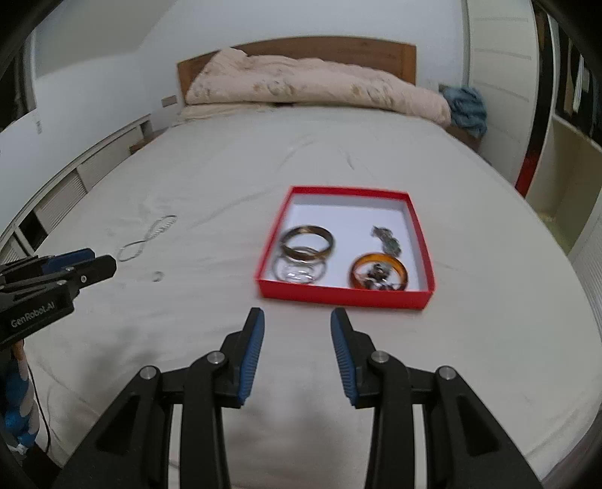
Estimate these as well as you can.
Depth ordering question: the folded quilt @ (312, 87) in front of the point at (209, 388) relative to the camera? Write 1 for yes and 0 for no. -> 0
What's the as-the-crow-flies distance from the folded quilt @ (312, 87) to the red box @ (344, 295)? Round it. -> About 125cm.
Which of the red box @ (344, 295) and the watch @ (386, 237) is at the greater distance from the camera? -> The watch.
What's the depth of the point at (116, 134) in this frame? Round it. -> About 124cm.
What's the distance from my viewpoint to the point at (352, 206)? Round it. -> About 39cm.
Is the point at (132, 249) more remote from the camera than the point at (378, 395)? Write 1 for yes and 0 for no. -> 1
